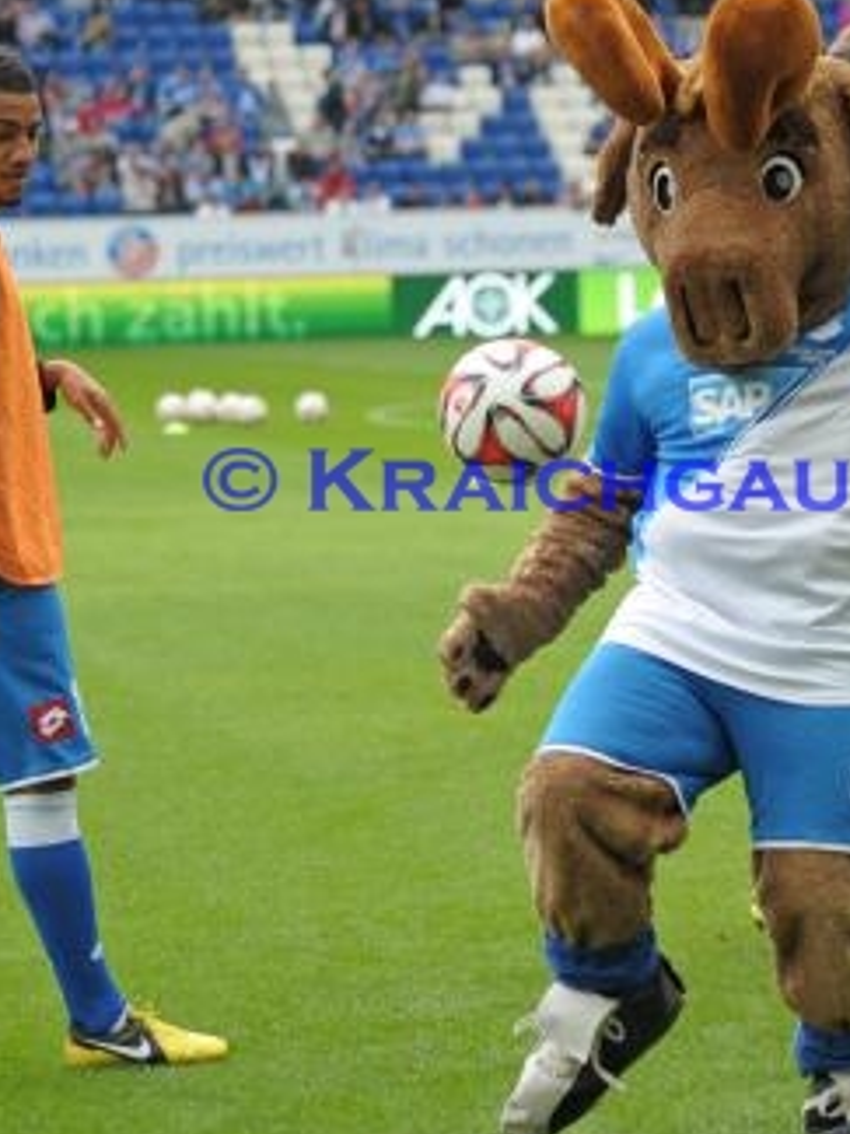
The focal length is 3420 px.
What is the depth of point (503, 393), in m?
7.377
